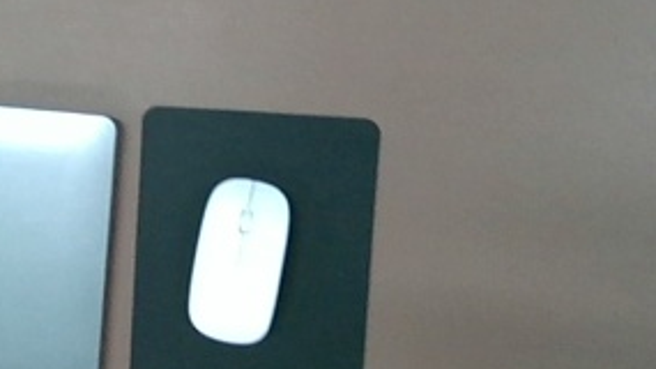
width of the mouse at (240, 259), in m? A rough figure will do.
0.06 m
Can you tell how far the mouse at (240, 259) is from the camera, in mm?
Maybe 607 mm.
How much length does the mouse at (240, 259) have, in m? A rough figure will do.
close to 0.11 m
